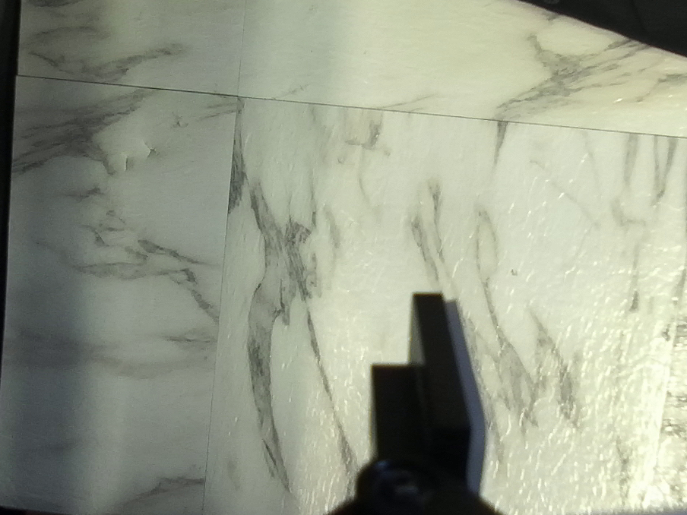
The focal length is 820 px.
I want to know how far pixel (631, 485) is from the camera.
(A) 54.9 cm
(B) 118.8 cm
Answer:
A
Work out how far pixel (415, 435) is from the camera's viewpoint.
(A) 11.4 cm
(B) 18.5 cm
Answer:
A
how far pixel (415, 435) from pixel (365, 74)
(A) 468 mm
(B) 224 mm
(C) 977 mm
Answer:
A
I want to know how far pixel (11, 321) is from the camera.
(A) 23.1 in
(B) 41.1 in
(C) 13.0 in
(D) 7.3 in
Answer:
A
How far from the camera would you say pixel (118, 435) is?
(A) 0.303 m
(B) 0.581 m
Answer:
B
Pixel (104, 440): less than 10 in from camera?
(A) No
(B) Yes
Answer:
A
